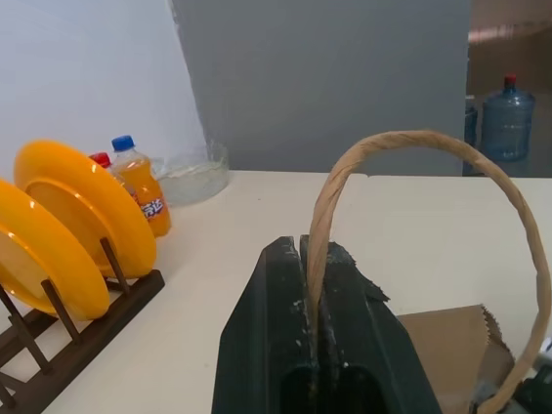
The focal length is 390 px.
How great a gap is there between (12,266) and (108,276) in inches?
4.07

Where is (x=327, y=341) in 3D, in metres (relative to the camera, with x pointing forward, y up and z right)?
(0.061, -0.021, 0.008)

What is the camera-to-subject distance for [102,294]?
0.351m

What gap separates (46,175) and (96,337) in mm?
167

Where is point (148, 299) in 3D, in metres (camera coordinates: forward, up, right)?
(0.432, -0.105, -0.146)

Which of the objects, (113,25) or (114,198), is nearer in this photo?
(114,198)

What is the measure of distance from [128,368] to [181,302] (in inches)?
3.57

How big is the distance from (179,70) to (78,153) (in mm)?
491

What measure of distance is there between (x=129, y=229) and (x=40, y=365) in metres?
0.144

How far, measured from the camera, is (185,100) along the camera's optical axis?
0.805 meters

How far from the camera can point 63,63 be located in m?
0.569

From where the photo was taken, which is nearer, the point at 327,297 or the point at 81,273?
the point at 327,297

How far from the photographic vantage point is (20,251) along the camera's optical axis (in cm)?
31.9

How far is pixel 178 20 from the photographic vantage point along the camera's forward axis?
29.97 inches

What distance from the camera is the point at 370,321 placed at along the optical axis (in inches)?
2.51

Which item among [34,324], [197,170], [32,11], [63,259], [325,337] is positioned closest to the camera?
[325,337]

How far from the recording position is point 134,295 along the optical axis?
0.421 meters

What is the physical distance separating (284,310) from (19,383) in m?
0.403

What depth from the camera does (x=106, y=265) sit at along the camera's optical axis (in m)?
0.419

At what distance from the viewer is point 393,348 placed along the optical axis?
0.201 ft

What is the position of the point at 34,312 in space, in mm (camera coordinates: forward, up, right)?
(425, -121, -275)

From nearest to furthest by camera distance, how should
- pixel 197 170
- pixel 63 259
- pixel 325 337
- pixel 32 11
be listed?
pixel 325 337
pixel 63 259
pixel 32 11
pixel 197 170
